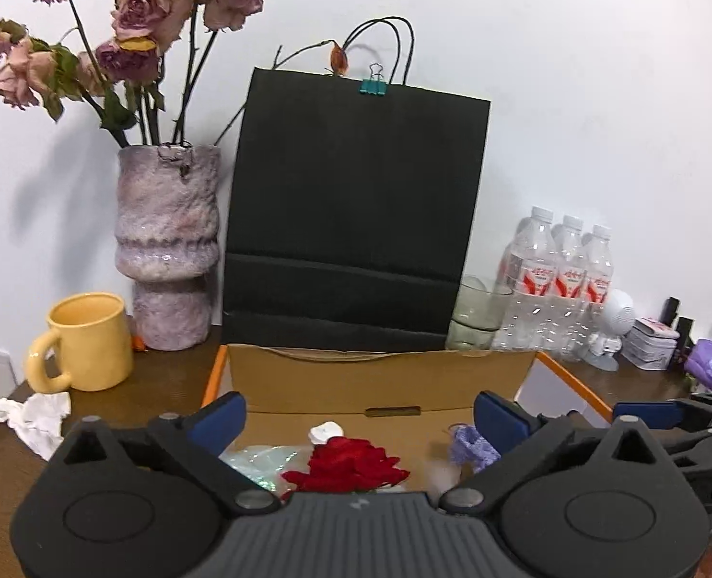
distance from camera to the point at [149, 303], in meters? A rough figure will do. 0.37 m
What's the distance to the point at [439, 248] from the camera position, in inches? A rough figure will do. 14 in
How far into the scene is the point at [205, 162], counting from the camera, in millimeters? 344 mm
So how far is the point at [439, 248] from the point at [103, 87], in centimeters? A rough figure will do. 41 cm
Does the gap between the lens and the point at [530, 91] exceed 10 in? yes
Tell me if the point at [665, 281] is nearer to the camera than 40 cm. no
